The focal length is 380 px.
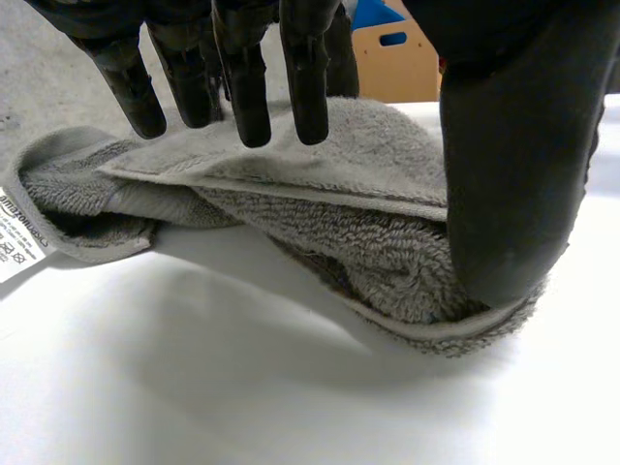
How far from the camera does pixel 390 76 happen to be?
4.015 feet

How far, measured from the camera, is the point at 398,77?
1211mm

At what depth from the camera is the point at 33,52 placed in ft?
1.95

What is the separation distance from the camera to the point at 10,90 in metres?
0.58

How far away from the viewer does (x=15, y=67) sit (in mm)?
581

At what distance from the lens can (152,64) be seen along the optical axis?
750 mm

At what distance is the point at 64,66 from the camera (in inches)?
24.85

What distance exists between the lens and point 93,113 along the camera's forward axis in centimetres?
67.9
